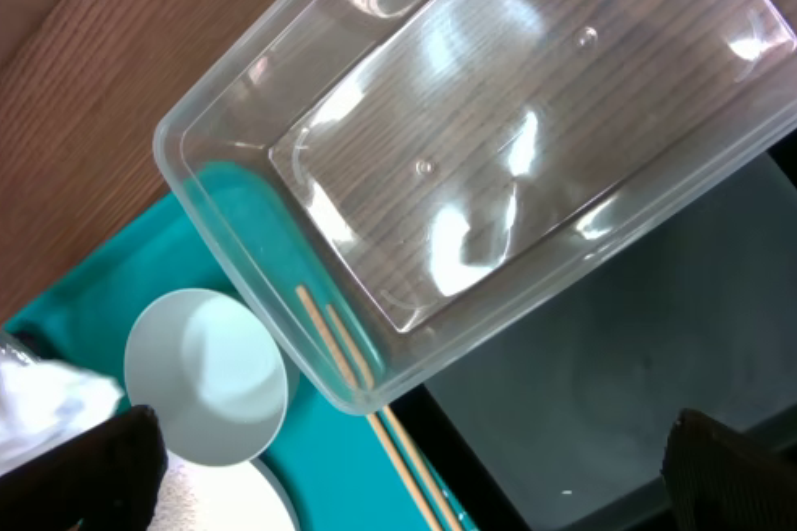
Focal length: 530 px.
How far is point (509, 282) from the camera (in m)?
0.322
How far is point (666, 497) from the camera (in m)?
0.323
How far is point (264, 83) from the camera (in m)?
0.290
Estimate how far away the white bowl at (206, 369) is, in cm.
35.7
